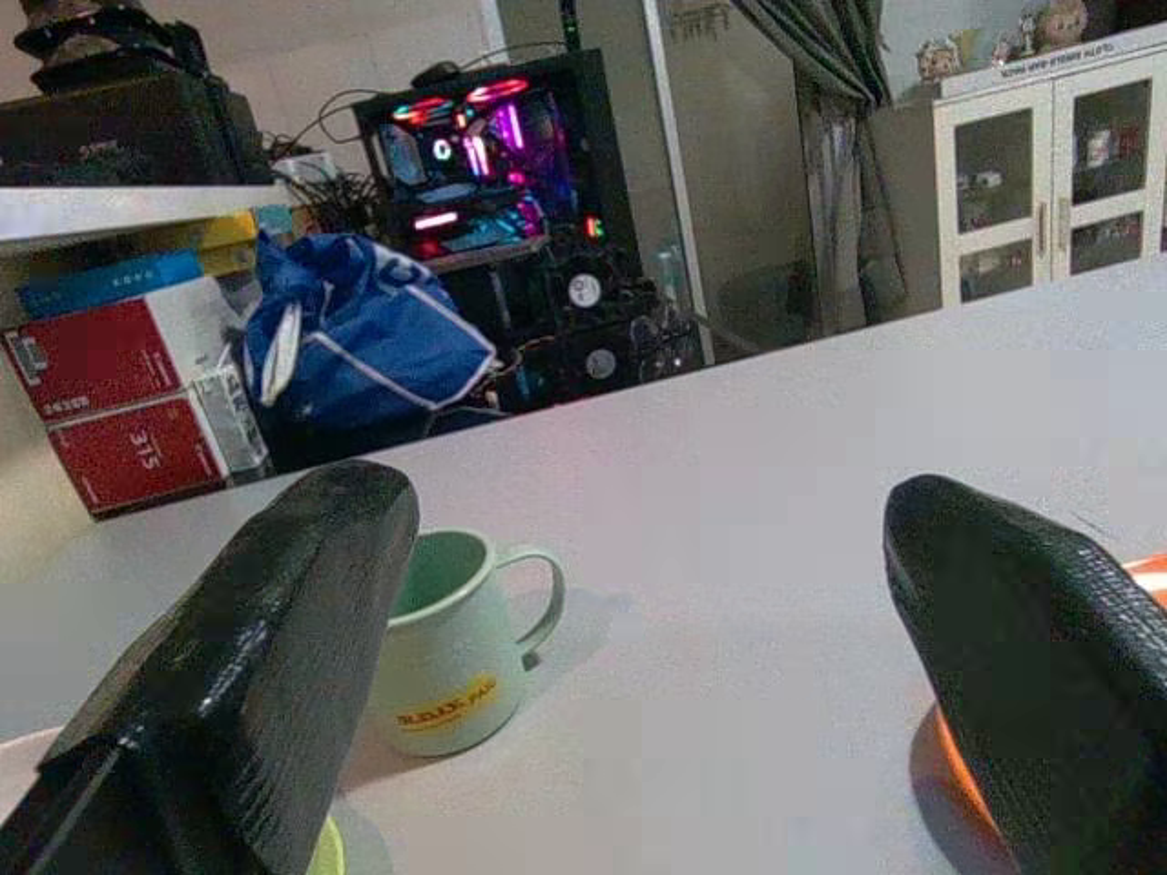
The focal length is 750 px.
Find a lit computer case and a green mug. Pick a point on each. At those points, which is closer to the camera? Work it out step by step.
Lit computer case: pixel (485, 157), depth ≈ 126.1 cm
Green mug: pixel (456, 629), depth ≈ 31.8 cm
Depths: 31.8 < 126.1
Closer to the camera: green mug
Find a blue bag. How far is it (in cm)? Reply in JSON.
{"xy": [356, 349], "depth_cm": 82.8}
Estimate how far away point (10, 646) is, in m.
0.528
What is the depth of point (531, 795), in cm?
30.0
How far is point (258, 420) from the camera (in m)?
0.825
